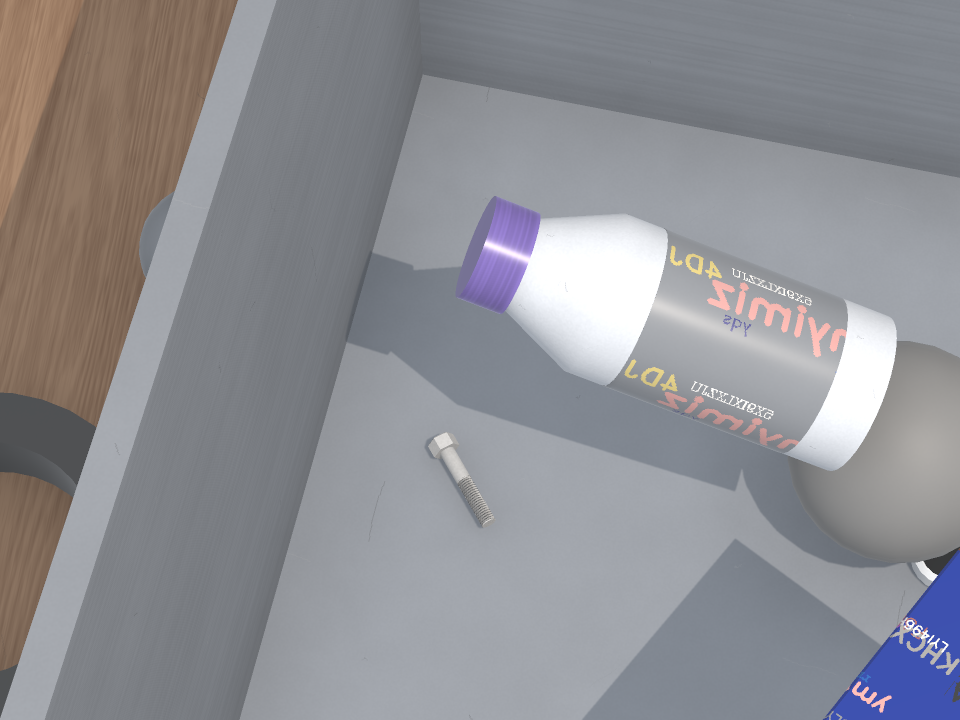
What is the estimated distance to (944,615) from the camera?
51.8cm

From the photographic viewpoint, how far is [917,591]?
70.4 centimetres

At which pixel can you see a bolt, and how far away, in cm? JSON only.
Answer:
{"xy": [461, 475], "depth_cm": 71.5}

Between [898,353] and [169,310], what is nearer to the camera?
[169,310]

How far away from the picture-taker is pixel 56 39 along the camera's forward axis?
0.80m

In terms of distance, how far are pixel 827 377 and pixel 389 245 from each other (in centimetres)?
19.1

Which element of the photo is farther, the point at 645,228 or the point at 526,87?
the point at 526,87

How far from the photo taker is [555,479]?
0.72 m

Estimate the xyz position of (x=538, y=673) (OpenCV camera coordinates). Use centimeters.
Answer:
(1.8, 9.5, 69.3)

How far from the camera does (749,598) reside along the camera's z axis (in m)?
0.70

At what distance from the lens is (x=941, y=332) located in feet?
2.44

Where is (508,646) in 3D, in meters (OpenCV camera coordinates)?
(0.009, 0.088, 0.697)

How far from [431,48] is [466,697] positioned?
223 millimetres

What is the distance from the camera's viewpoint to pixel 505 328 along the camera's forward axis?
74.4cm

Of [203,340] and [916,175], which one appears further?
[916,175]

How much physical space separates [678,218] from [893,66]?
89 millimetres

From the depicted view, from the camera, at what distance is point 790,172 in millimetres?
770

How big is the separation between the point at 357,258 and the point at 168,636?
0.20 meters
